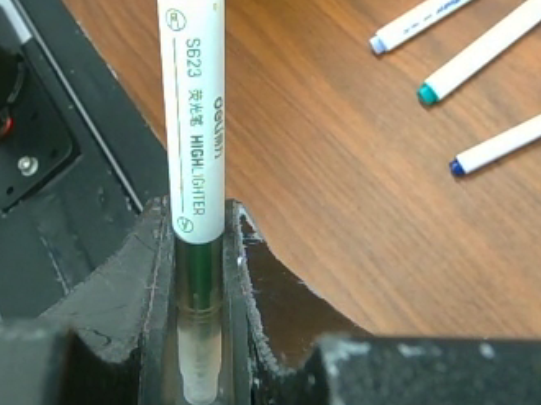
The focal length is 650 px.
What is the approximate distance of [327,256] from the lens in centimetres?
34.8

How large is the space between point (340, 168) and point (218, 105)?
0.855 feet

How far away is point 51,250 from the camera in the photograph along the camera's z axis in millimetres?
403

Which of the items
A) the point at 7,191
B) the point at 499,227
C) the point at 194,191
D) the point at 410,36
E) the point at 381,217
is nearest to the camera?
the point at 194,191

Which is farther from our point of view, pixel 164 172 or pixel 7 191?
pixel 7 191

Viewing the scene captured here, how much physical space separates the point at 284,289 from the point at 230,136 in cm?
30.5

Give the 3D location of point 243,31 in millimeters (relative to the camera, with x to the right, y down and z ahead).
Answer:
(-18, -113, 419)

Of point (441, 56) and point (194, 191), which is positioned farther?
point (441, 56)

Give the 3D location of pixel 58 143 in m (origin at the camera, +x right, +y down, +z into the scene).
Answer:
(-0.145, -0.040, 0.428)

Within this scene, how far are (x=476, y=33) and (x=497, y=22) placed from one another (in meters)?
0.013

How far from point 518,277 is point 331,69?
0.509 feet

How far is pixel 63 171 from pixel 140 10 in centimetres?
13.3

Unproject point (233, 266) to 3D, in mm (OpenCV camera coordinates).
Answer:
(-6, 10, 105)

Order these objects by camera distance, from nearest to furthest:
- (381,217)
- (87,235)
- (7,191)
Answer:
(381,217), (87,235), (7,191)

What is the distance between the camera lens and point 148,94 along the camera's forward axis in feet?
1.405

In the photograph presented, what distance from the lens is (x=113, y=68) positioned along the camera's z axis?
44.8cm

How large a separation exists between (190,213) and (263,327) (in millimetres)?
41

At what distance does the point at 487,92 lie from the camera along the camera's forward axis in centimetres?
34.7

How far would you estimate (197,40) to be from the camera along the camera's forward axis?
0.312 ft

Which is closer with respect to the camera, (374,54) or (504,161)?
(504,161)

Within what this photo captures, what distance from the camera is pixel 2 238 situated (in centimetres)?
41.9

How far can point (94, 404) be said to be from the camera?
44mm

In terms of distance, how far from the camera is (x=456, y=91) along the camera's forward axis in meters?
0.353
